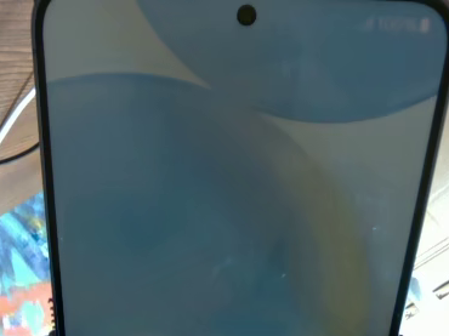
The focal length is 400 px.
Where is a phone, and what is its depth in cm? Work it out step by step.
Pixel: (242, 115)
Edge pixels: (47, 218), (422, 218)
Apparent span = 422 - 47 = 375 px
Real span ≈ 7.5 cm
Distance from the camera = focal length · real span / apparent span = 400 · 7.5 / 375 = 8.0 cm
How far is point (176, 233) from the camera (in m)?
0.080
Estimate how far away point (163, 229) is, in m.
0.079
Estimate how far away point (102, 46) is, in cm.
7.0
